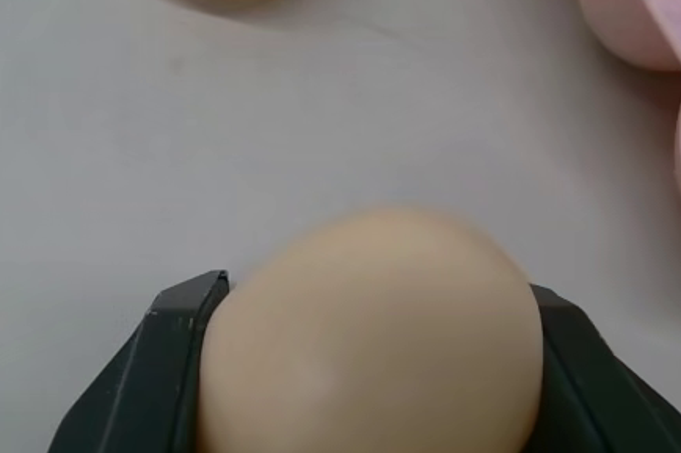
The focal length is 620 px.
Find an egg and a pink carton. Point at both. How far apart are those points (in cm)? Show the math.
Egg: at (372, 364), depth ~ 6.4 cm
Pink carton: at (658, 27), depth ~ 9.5 cm
Gap in the image plane ~ 6.8 cm
Depth gap = 9.5 - 6.4 = 3.1 cm
Distance = sqrt(gap in the image plane**2 + depth gap**2) = sqrt(6.8**2 + 3.1**2) = 7.5 cm
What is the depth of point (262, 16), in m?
0.131
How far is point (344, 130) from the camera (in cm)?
11.8
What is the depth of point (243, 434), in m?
0.064
